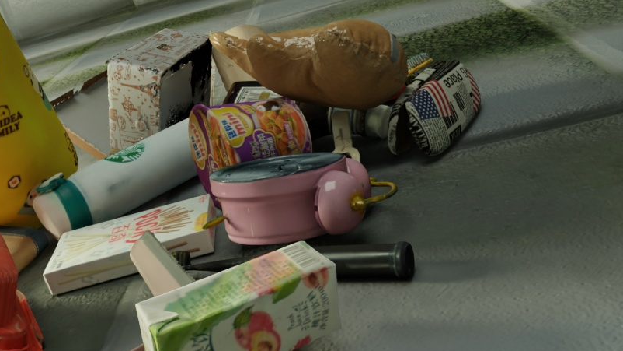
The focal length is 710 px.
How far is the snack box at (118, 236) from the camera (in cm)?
67.6
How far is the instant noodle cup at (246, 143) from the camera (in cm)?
72.9
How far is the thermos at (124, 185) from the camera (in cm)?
79.0
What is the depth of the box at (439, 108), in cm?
73.6
